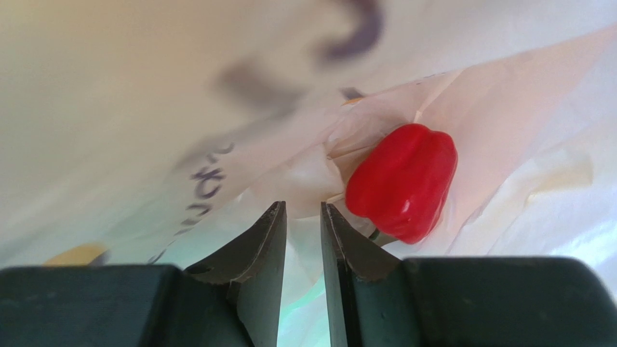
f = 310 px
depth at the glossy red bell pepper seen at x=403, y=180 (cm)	23.9
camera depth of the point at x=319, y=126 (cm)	24.5
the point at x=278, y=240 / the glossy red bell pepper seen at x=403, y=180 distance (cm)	15.3
